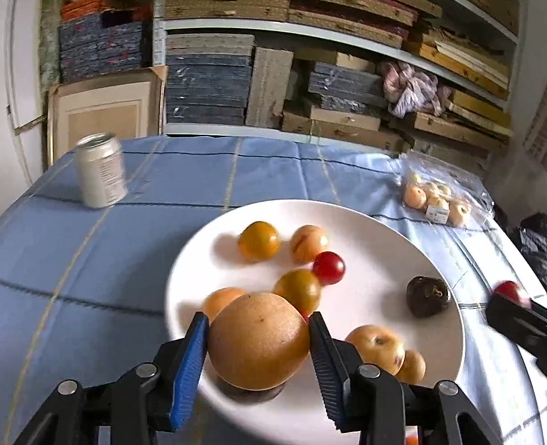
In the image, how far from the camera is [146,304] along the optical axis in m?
0.21

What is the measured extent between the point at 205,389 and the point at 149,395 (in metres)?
0.08

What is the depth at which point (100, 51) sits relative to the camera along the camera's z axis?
970 millimetres

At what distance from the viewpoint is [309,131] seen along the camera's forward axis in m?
1.24

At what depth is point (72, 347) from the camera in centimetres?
16.1

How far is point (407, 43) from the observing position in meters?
0.99

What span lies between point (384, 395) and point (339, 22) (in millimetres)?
1299

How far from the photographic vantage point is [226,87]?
1.14m

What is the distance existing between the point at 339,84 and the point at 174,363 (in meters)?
1.30

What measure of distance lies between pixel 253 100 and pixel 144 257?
1.12 m

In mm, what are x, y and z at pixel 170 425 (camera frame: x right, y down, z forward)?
(-28, 55, 56)

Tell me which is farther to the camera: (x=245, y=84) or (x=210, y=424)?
(x=245, y=84)

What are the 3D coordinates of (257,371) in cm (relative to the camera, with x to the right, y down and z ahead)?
(-0.6, 5.8, 9.6)

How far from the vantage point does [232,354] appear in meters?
0.10

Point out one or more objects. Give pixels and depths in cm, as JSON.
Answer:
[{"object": "blue checked tablecloth", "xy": [88, 266], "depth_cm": 23.2}, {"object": "silver drink can", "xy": [100, 169], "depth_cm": 28.0}, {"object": "dark wrinkled fruit", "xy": [428, 295], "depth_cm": 21.5}, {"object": "large tan-yellow pear-like fruit", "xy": [257, 341], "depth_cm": 9.9}, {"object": "small red cherry-like fruit", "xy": [328, 267], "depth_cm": 23.6}, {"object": "white plate", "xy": [368, 221], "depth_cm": 30.2}]

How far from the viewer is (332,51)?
107.2cm

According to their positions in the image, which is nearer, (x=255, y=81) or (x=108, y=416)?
(x=108, y=416)

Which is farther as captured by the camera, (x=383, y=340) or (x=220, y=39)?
(x=220, y=39)
